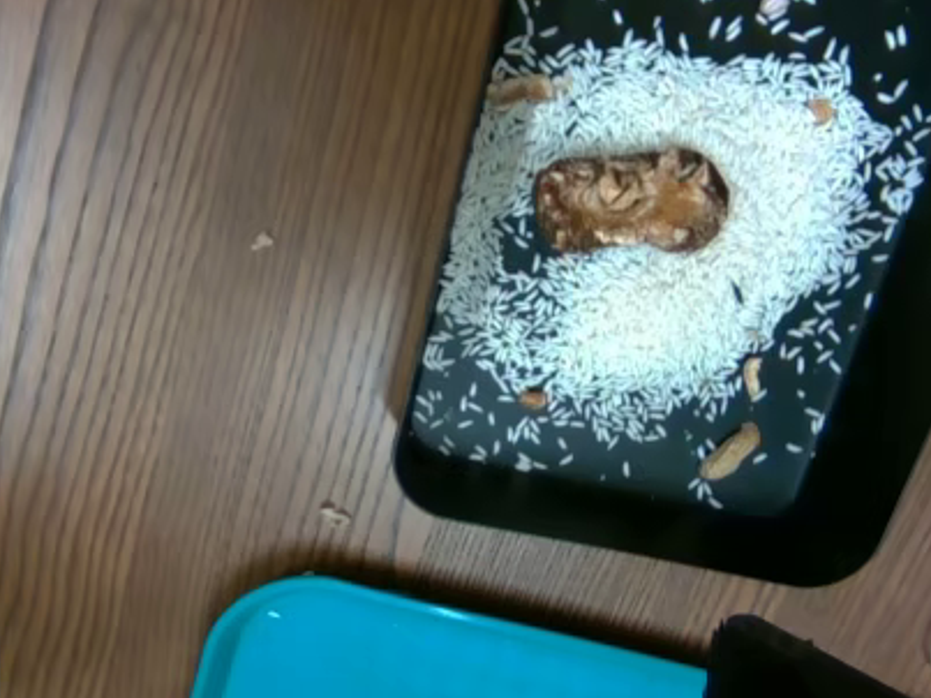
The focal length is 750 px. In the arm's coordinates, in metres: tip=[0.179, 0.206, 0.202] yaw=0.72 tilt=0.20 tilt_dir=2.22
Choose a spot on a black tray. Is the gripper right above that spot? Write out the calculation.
Black tray: pixel (795, 530)
Spot straight below the gripper: (345, 328)
Gap right in the image ≈ 0.187 m
Gap up in the image ≈ -0.080 m
Image right, in the arm's axes = (cos(yaw), sin(yaw)) = (cos(0.72), sin(0.72)) = (0.752, 0.659)
Image up, in the arm's axes = (-sin(yaw), cos(yaw)) = (-0.659, 0.752)
Move = gap right · image right + gap up · image up = 0.187 · (0.752, 0.659) + (-0.080) · (-0.659, 0.752) = (0.193, 0.063) m
Target = tip + move = (0.179, 0.206) + (0.193, 0.063) = (0.372, 0.269) m
Length of the move = √(0.193² + 0.063²) = 0.203 m
Lined up (within 0.02 m)? 0.203 ≥ 0.02, so no
